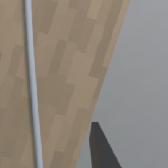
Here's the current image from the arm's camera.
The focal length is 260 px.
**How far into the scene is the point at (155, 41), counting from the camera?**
1019 mm

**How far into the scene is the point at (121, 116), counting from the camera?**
1030 mm

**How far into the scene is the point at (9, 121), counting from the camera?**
289 mm

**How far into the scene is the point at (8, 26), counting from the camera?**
283 mm

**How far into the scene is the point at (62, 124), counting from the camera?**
292 mm

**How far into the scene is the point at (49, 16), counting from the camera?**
285 mm

